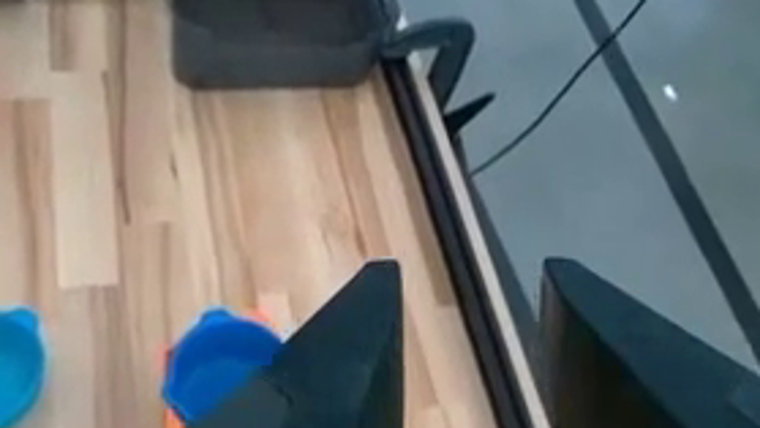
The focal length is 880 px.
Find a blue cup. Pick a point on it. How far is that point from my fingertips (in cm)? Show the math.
Where the fingertips would meet: at (480, 293), depth ≈ 10.9 cm
Blue cup: at (230, 344), depth ≈ 57.3 cm
Ahead = object depth - fingertip depth = 57.3 - 10.9 = 46.4 cm
Right of the fingertips ≈ -11.8 cm
Down from the fingertips ≈ 11.2 cm
Total distance = √(ahead² + right² + down²) = √(46.4² + (-11.8)² + 11.2²) = 49.2 cm
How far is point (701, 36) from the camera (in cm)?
245.6
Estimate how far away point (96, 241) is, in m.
0.648
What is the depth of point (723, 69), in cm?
239.0
